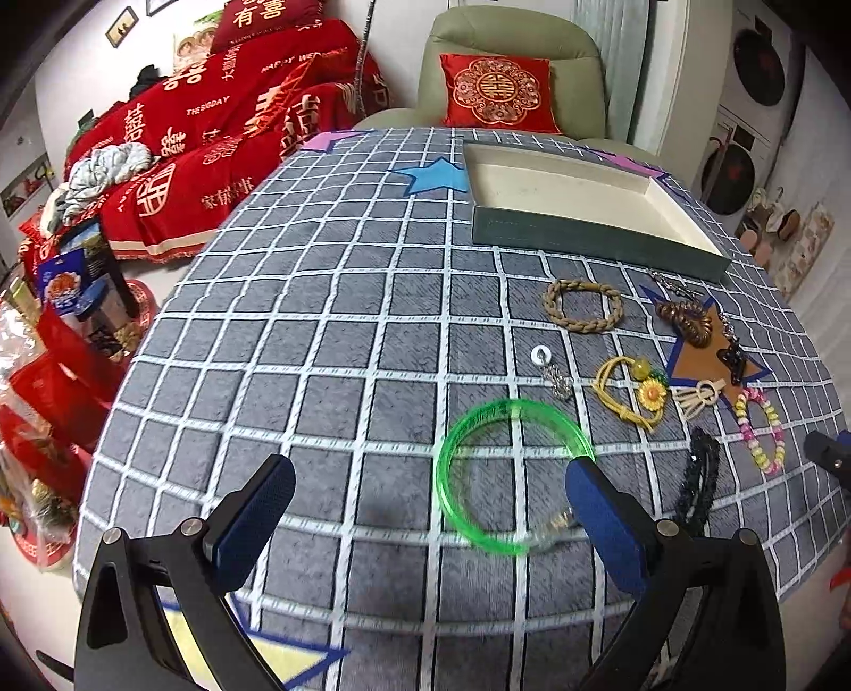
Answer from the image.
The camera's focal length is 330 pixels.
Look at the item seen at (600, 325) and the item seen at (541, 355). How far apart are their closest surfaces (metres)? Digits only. 0.027
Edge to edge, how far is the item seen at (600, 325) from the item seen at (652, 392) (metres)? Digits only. 0.024
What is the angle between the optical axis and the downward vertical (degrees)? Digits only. 39
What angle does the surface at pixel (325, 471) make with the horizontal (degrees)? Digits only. 0
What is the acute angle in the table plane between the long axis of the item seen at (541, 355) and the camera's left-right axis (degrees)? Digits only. 65
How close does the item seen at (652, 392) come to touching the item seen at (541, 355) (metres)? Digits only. 0.013
